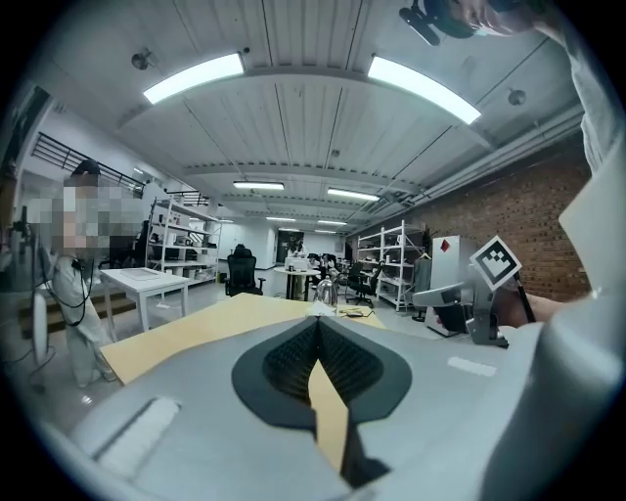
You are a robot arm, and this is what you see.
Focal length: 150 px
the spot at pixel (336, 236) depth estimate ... 5.4 m
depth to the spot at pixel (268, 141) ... 2.0 m
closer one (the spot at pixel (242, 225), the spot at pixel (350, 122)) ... the spot at pixel (350, 122)
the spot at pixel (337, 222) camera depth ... 4.9 m
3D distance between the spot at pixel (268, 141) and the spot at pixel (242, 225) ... 3.5 m
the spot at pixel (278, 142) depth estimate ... 2.0 m
